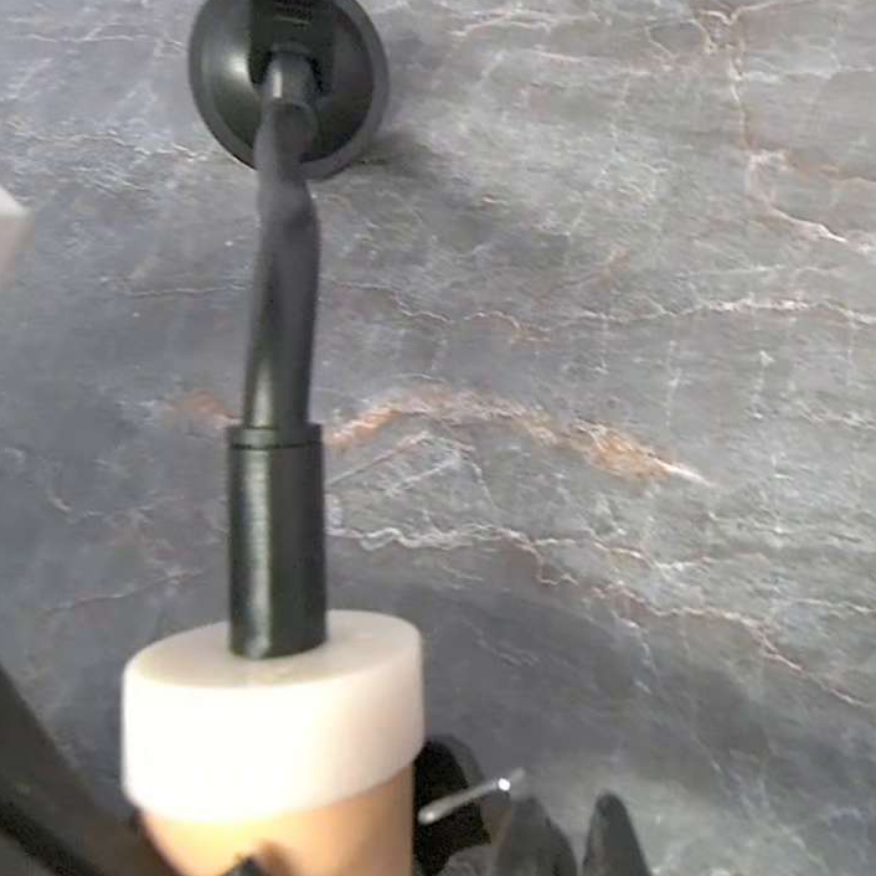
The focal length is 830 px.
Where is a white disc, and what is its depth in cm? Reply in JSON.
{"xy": [267, 725], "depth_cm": 12.3}
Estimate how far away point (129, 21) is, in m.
0.423
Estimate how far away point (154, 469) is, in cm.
26.3
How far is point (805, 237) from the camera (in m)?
0.242
